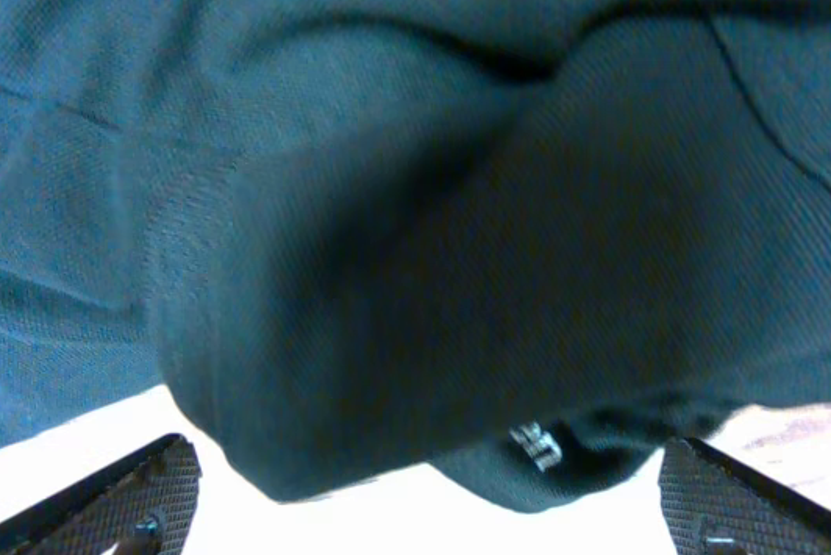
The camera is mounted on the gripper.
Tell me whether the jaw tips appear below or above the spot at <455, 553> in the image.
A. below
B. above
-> B. above
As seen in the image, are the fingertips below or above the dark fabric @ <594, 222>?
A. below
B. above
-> A. below
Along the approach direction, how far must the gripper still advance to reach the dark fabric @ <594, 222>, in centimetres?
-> 0.9 centimetres
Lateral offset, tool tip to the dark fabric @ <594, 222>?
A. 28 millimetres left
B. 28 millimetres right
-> B. 28 millimetres right
